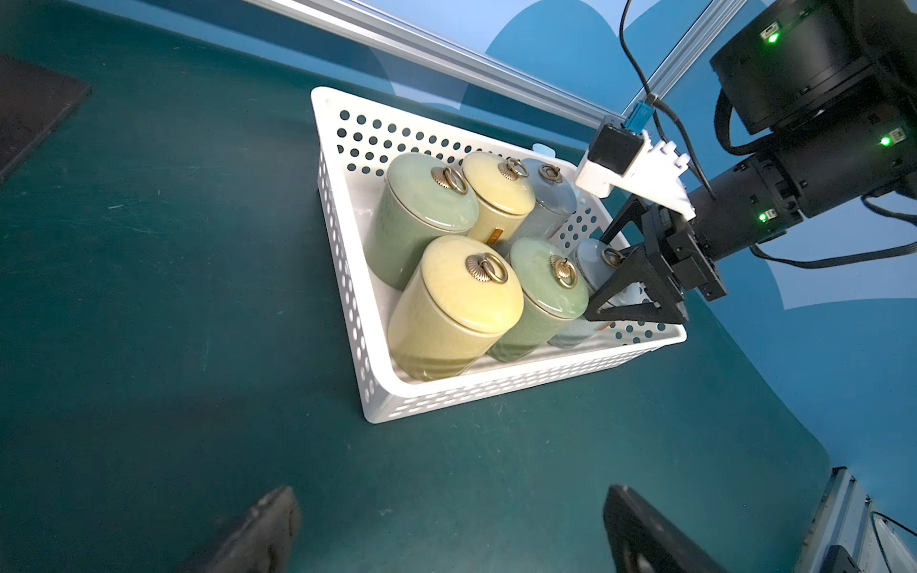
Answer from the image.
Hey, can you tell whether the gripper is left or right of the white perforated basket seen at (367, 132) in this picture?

Right.

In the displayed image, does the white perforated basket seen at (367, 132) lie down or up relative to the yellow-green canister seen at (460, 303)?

Up.

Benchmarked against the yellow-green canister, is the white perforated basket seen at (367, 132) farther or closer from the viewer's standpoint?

Farther.

